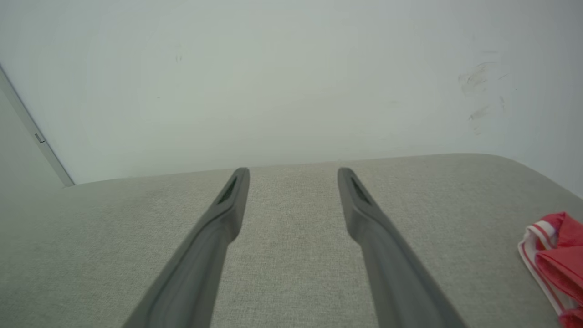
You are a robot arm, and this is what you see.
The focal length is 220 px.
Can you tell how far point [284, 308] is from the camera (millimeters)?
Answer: About 204 millimeters
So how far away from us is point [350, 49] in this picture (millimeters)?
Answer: About 526 millimeters
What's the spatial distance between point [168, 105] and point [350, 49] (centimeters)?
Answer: About 52.8 centimeters
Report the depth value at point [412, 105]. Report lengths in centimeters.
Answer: About 56.4 centimeters
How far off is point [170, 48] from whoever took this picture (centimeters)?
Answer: About 58.3 centimeters
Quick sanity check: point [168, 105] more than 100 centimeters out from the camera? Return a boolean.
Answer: False
